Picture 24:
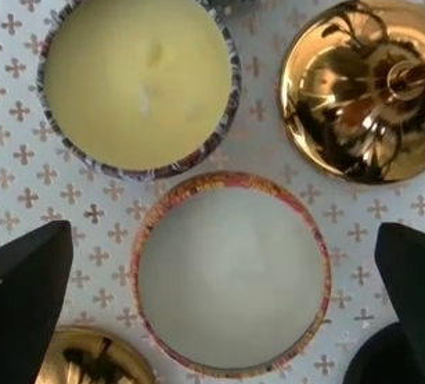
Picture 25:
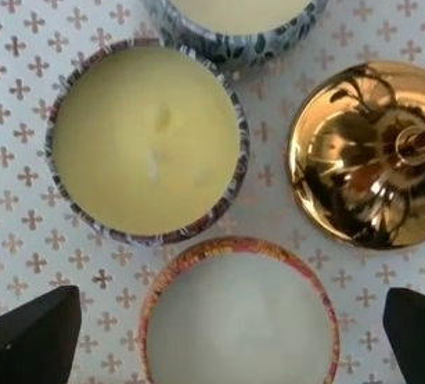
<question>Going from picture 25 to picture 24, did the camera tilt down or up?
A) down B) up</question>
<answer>A) down</answer>
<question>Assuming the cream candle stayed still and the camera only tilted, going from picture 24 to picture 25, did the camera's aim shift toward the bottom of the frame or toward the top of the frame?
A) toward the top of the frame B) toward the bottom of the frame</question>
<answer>A) toward the top of the frame</answer>
